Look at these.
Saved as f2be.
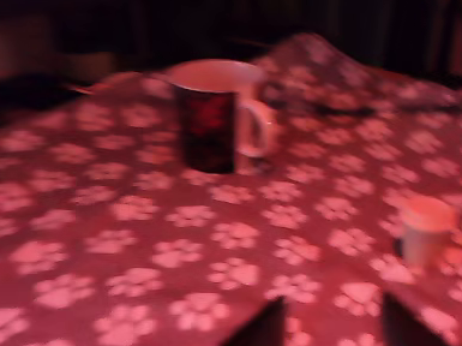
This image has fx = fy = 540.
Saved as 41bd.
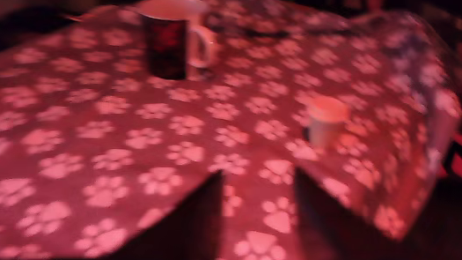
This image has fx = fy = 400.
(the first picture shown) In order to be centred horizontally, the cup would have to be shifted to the left.
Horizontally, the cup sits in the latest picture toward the right.
